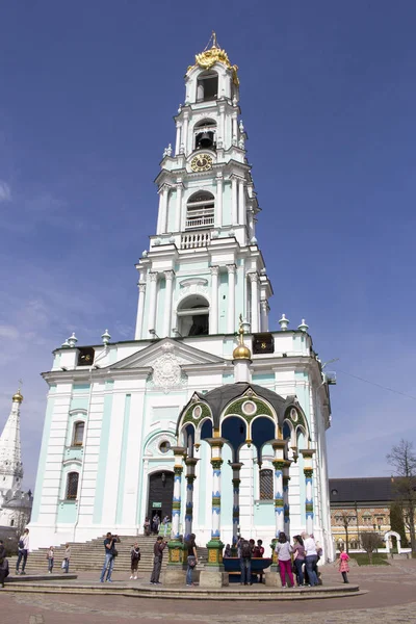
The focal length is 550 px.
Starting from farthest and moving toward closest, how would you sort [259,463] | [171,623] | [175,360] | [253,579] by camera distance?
[175,360] → [259,463] → [253,579] → [171,623]

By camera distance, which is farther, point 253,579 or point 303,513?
point 303,513

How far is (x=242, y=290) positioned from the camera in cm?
3406

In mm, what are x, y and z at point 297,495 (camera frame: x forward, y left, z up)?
(26031, -4257, -8687)

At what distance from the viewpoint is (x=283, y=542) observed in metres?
14.6

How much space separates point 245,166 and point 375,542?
46.3 meters

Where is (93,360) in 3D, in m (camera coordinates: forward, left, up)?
(32.09, 6.71, -2.82)

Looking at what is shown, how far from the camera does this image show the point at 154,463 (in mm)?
28719

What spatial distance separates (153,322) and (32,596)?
2152 cm

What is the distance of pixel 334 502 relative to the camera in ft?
257

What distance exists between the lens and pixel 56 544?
27875 mm

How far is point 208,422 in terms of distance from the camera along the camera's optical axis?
1931cm

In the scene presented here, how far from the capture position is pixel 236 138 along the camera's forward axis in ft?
132

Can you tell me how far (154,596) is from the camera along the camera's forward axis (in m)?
13.1

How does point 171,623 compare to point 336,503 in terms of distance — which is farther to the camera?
point 336,503

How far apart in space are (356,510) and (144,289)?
54.5m

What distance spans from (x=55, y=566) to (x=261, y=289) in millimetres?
21142

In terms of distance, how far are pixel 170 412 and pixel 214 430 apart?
44.1 ft

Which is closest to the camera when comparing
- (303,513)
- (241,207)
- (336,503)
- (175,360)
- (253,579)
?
(253,579)

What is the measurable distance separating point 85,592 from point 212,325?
2003cm

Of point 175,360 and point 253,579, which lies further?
point 175,360

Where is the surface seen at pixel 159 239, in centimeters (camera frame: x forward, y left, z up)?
(3681, 324, 484)

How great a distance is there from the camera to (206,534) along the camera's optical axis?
26.0m
